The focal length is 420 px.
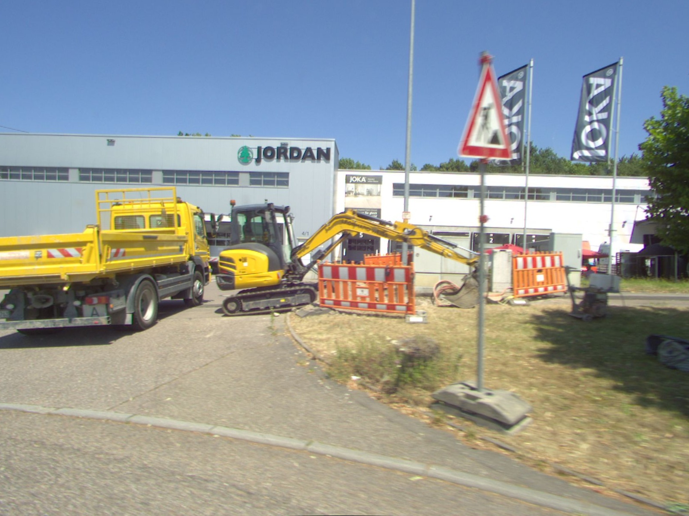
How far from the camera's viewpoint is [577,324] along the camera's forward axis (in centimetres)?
767

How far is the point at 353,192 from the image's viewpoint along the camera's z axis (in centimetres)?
4029

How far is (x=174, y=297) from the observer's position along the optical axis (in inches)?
434

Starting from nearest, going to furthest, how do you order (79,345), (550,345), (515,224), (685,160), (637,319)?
(550,345) < (79,345) < (637,319) < (685,160) < (515,224)

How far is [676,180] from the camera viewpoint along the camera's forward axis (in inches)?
645

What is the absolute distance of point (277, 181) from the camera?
118ft

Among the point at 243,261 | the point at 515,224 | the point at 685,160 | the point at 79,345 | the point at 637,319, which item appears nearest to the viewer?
the point at 79,345

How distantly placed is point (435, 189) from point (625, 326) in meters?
39.0

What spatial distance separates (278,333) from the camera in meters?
7.51

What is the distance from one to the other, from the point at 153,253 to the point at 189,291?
8.13 ft

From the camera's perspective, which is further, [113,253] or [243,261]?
[243,261]

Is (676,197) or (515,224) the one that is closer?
(676,197)

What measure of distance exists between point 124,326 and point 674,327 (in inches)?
386

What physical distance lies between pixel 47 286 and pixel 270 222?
4.43 m

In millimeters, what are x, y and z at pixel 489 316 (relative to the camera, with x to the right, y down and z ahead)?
(2862, 1118, 8384)

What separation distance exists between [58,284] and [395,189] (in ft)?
134

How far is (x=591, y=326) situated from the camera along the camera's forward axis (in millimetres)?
7467

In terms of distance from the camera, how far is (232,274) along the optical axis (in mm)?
9579

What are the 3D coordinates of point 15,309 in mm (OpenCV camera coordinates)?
(-5617, 846, 7142)

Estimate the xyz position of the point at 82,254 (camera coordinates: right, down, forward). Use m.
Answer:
(-4.19, -0.06, 6.69)

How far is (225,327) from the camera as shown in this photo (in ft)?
27.0

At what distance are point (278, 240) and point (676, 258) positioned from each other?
16.0 metres
